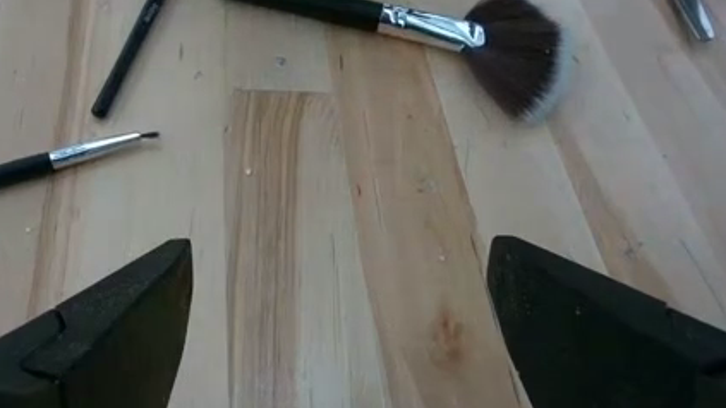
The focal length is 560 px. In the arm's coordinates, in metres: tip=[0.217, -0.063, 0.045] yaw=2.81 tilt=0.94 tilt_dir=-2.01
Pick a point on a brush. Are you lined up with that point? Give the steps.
Brush: at (510, 40)
Going straight down, the gripper lands at: (296, 344)
Gap right in the image ≈ 0.086 m
Gap up in the image ≈ 0.122 m
Image right, in the arm's axes = (cos(yaw), sin(yaw)) = (cos(2.81), sin(2.81)) = (-0.946, 0.326)
Image up, in the arm's axes = (-sin(yaw), cos(yaw)) = (-0.326, -0.946)
Move = gap right × image right + gap up × image up = 0.086 × (-0.946, 0.326) + 0.122 × (-0.326, -0.946) = (-0.121, -0.087) m
Target = tip + move = (0.217, -0.063) + (-0.121, -0.087) = (0.096, -0.150) m
Distance to move = √((-0.121)² + (-0.087)²) = 0.149 m
Lined up (within 0.02 m)? 0.149 ≥ 0.02, so no
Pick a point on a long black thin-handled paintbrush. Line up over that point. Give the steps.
Long black thin-handled paintbrush: at (151, 9)
Going straight down, the gripper lands at: (296, 344)
Gap right in the image ≈ -0.058 m
Gap up in the image ≈ 0.127 m
Image right, in the arm's axes = (cos(yaw), sin(yaw)) = (cos(2.81), sin(2.81)) = (-0.946, 0.326)
Image up, in the arm's axes = (-sin(yaw), cos(yaw)) = (-0.326, -0.946)
Move = gap right × image right + gap up × image up = -0.058 × (-0.946, 0.326) + 0.127 × (-0.326, -0.946) = (0.013, -0.139) m
Target = tip + move = (0.217, -0.063) + (0.013, -0.139) = (0.230, -0.202) m
Distance to move = √(0.013² + (-0.139)²) = 0.140 m
Lined up before moving (within 0.02 m)? 0.140 ≥ 0.02, so no
